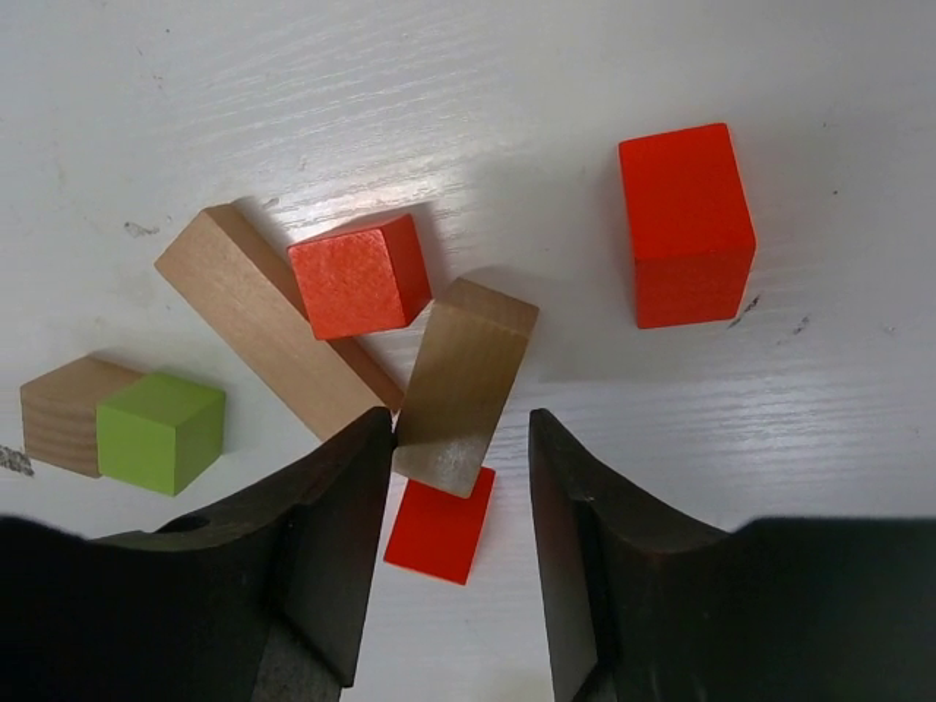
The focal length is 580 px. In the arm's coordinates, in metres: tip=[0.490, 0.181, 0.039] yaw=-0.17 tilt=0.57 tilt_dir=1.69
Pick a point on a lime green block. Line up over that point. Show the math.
Lime green block: pixel (161, 427)
Going straight down, the gripper lands at: (458, 420)
Offset right in the image ~ -0.085 m
Offset up in the image ~ -0.007 m
Image right, in the arm's axes = (cos(yaw), sin(yaw)) = (cos(-0.17), sin(-0.17)) = (0.986, -0.169)
Image up, in the arm's axes = (-sin(yaw), cos(yaw)) = (0.169, 0.986)
Move = offset right * image right + offset up * image up = -0.085 * (0.986, -0.169) + (-0.007) * (0.169, 0.986) = (-0.085, 0.007) m
Goal = tip + move = (0.490, 0.181) + (-0.085, 0.007) = (0.405, 0.188) m
Length of the move = sqrt((-0.085)**2 + 0.007**2) = 0.085 m
Lined up before the move (within 0.02 m)? 0.085 >= 0.02, so no
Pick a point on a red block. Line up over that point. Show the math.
Red block: pixel (693, 242)
Going straight down, the gripper lands at: (458, 420)
Offset right in the image ~ 0.053 m
Offset up in the image ~ 0.048 m
Image right, in the arm's axes = (cos(yaw), sin(yaw)) = (cos(-0.17), sin(-0.17)) = (0.986, -0.169)
Image up, in the arm's axes = (-sin(yaw), cos(yaw)) = (0.169, 0.986)
Move = offset right * image right + offset up * image up = 0.053 * (0.986, -0.169) + 0.048 * (0.169, 0.986) = (0.060, 0.038) m
Goal = tip + move = (0.490, 0.181) + (0.060, 0.038) = (0.550, 0.219) m
Length of the move = sqrt(0.060**2 + 0.038**2) = 0.071 m
Lined up before the move (within 0.02 m)? 0.071 >= 0.02, so no
